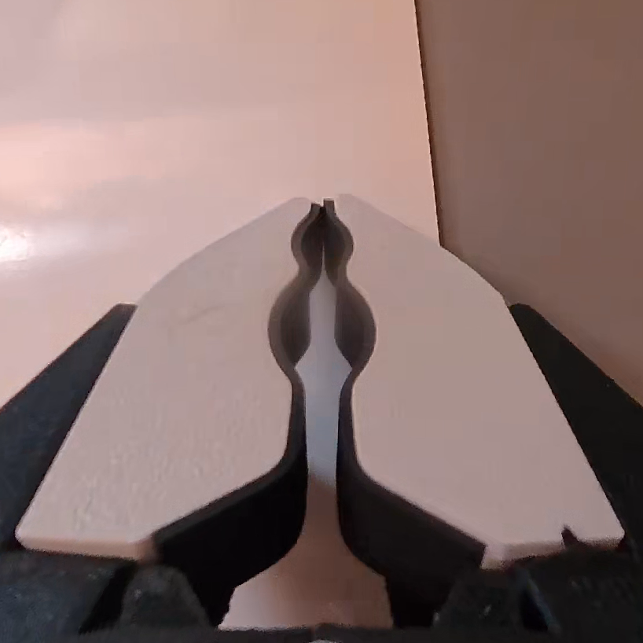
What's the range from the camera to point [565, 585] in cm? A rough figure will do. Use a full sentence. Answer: Measured from the camera, point [565, 585] is 6 cm away.
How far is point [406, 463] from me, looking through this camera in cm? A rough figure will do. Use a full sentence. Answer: From the lens, point [406, 463] is about 7 cm away.
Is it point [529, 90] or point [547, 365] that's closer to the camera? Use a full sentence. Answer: Of point [547, 365] and point [529, 90], the one nearer the lens is point [547, 365].
